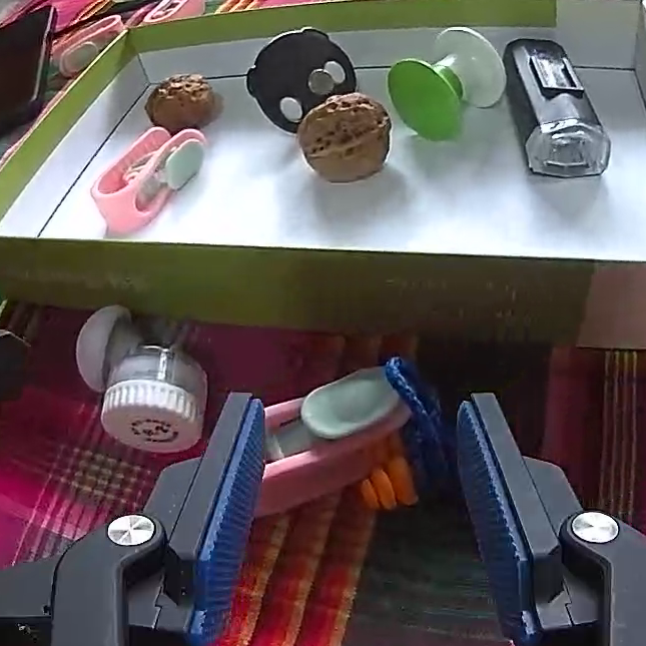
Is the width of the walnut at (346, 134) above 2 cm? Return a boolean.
true
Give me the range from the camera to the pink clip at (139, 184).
21.1 cm
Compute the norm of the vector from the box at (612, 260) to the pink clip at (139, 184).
16.0 cm
